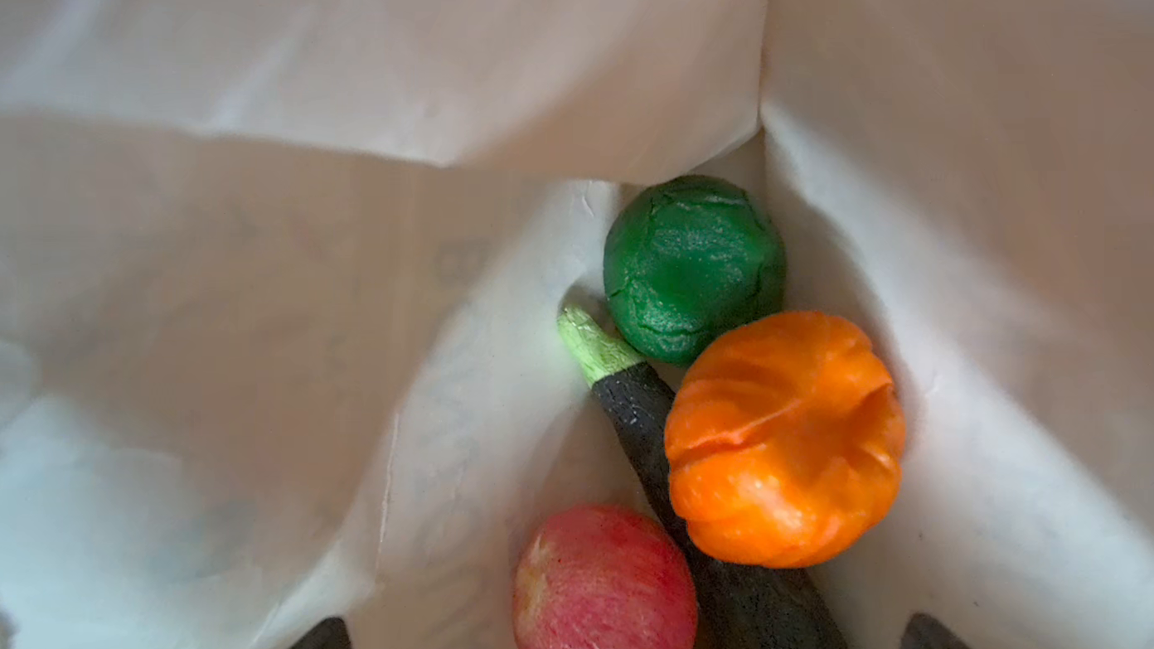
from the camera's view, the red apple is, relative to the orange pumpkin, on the left.
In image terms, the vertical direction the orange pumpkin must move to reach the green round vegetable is up.
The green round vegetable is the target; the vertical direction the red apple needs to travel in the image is up.
